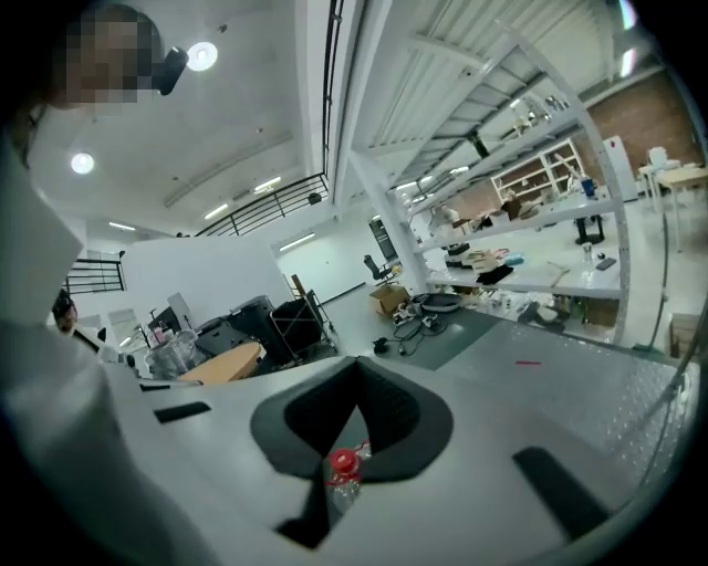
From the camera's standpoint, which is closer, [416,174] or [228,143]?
[416,174]

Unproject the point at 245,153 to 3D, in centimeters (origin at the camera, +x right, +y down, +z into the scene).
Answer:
(-380.1, -423.8, 432.5)

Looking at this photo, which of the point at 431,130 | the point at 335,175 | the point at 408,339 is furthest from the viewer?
the point at 335,175

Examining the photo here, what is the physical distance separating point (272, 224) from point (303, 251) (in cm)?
165.5

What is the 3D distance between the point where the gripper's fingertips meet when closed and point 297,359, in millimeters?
2231

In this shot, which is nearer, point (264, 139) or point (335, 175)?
point (335, 175)

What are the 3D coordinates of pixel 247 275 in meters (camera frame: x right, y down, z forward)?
(-1.868, -0.007, 2.582)

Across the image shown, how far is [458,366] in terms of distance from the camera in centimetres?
74.2

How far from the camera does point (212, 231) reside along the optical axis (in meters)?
4.020

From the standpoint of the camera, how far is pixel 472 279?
1.350 metres

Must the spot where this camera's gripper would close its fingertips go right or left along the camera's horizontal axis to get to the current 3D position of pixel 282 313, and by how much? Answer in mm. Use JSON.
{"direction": "left", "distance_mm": 894}

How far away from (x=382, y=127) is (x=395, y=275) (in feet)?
14.952

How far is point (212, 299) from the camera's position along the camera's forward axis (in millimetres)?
2192

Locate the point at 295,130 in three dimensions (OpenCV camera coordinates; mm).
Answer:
(-1953, -4756, 4255)

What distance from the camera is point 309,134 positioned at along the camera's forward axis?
12.956ft

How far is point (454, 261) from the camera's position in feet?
6.119

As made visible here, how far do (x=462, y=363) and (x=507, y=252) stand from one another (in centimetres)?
128.5

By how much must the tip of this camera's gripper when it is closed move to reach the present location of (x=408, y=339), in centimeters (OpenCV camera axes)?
(52.4, 56.8, 141.9)

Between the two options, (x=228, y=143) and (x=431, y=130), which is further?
(x=228, y=143)

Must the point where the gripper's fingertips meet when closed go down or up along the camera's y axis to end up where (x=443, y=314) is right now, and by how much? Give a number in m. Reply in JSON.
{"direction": "down", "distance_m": 0.355}

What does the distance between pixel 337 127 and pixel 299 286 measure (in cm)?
358.1

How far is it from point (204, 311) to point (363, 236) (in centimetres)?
524.4

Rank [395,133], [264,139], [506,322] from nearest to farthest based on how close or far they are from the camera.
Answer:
[506,322] → [395,133] → [264,139]

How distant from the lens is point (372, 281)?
241.53 inches

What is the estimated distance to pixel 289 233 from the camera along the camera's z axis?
454.7 centimetres

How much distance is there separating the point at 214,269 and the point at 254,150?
493.3 centimetres

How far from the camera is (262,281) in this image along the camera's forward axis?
2699 millimetres
